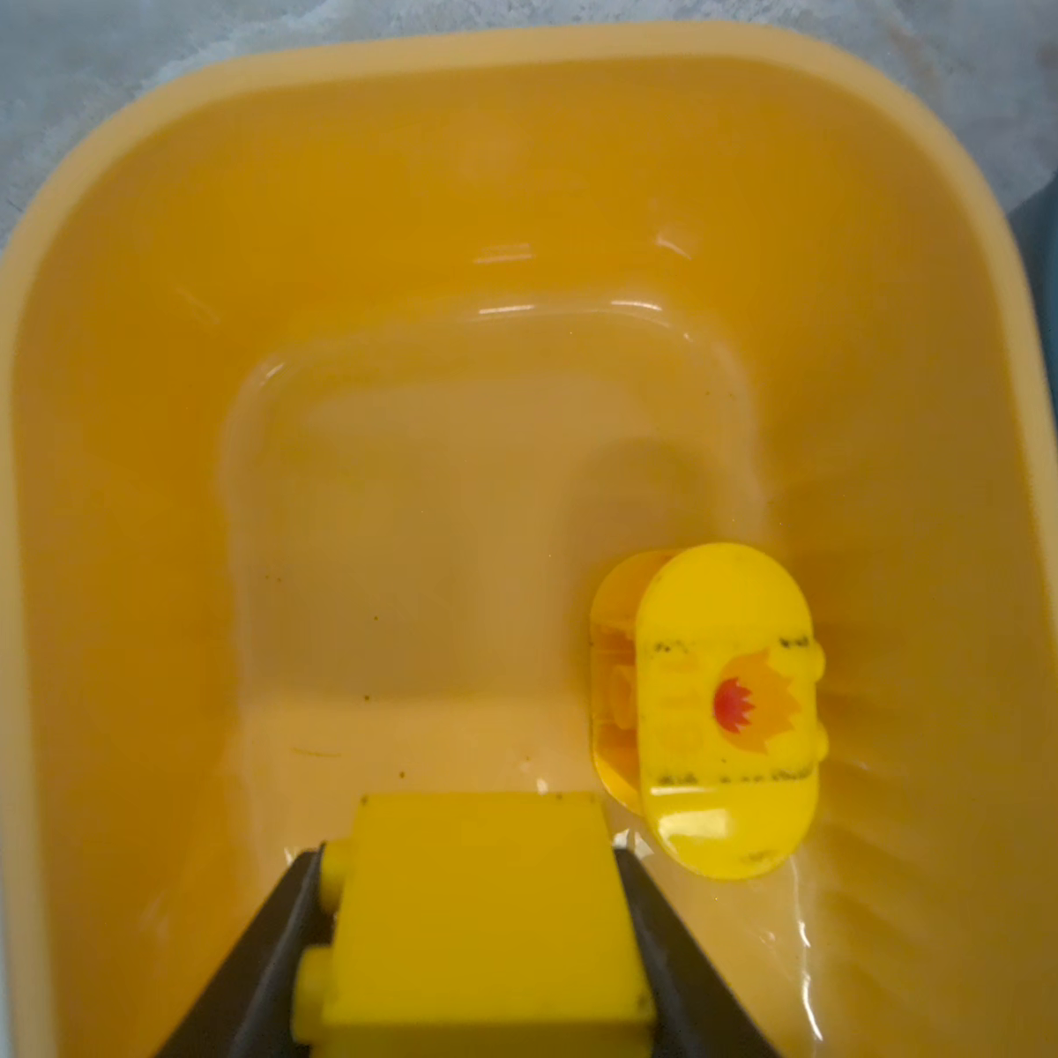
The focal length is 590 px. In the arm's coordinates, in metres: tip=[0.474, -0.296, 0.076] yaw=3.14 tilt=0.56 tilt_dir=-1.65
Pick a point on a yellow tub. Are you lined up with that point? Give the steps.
Yellow tub: pixel (457, 317)
Going straight down, the gripper lands at: (459, 886)
Gap right in the picture ≈ 0.002 m
Gap up in the picture ≈ 0.110 m
Picture right, in the arm's axes = (cos(yaw), sin(yaw)) = (cos(3.14), sin(3.14)) = (-1.000, 0.002)
Picture up, in the arm's axes = (-sin(yaw), cos(yaw)) = (-0.002, -1.000)
Move = gap right * picture right + gap up * picture up = 0.002 * (-1.000, 0.002) + 0.110 * (-0.002, -1.000) = (-0.002, -0.110) m
Goal = tip + move = (0.474, -0.296) + (-0.002, -0.110) = (0.472, -0.406) m
Length of the move = sqrt((-0.002)^2 + (-0.110)^2) = 0.110 m
Lined up (within 0.02 m)? 0.110 >= 0.02, so no
